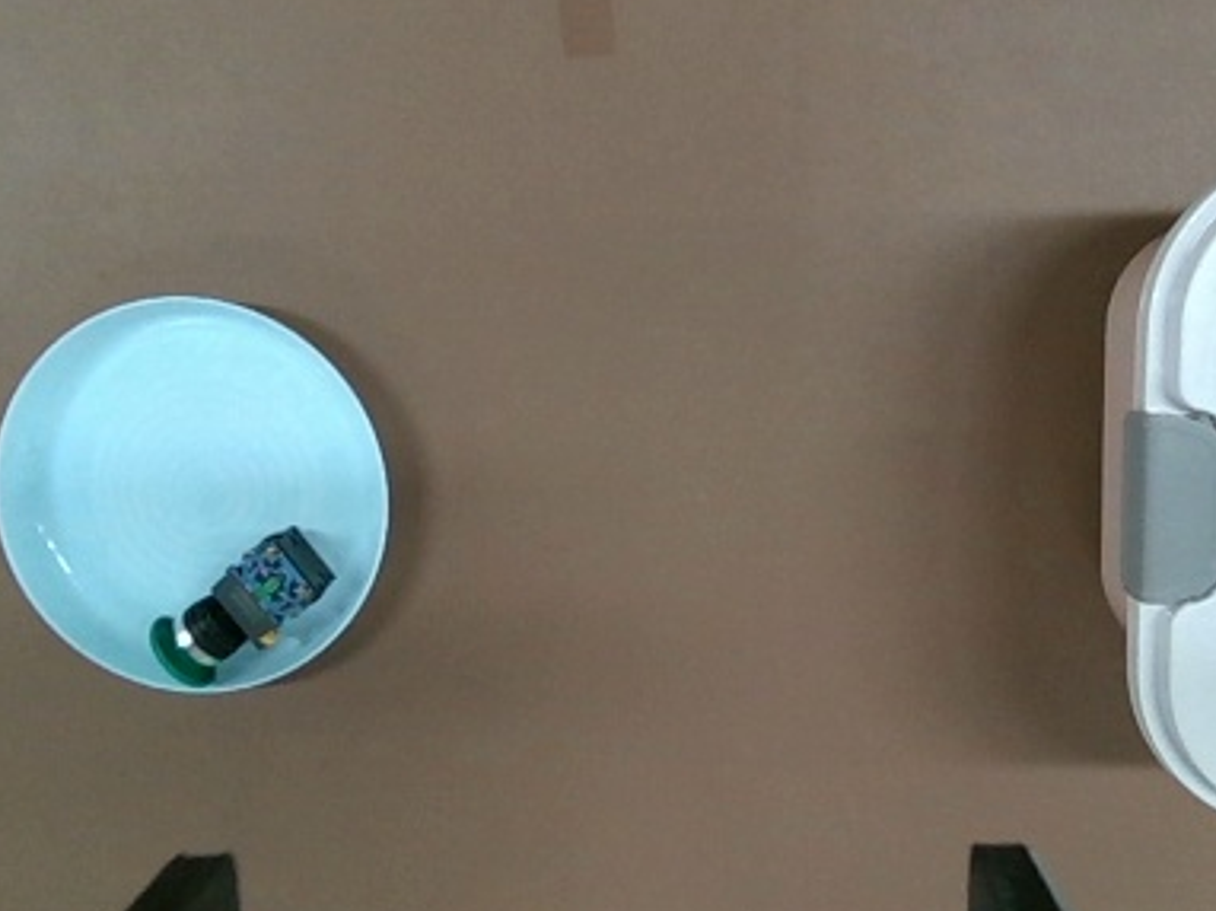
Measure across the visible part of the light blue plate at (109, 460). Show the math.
Real size ≈ 18.1 cm
Opposite edges: (190, 297), (190, 692)
Size in pixels = 692 - 297 = 395 px
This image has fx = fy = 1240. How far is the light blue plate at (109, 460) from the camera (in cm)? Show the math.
Distance from the camera = focal length × real size / size in pixels = 1240 × 18.1 / 395 = 56.8 cm
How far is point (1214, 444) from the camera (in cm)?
40.6
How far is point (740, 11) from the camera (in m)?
0.54
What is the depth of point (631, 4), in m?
0.55
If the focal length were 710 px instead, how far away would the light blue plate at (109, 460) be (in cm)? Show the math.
Distance from the camera = focal length × real size / size in pixels = 710 × 18.1 / 395 = 32.5 cm
